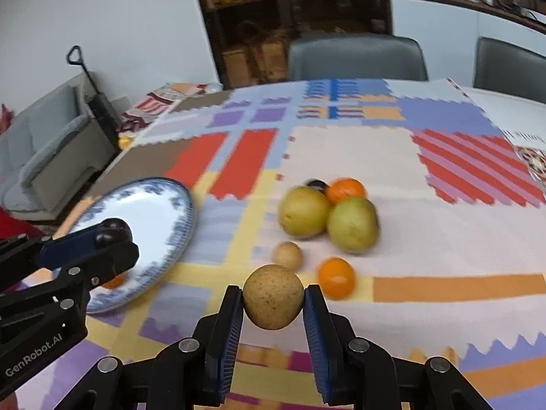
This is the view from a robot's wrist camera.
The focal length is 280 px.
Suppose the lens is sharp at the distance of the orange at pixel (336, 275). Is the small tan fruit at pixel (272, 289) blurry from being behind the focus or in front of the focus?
in front of the focus
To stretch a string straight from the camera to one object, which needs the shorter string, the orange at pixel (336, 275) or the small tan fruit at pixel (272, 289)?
the small tan fruit
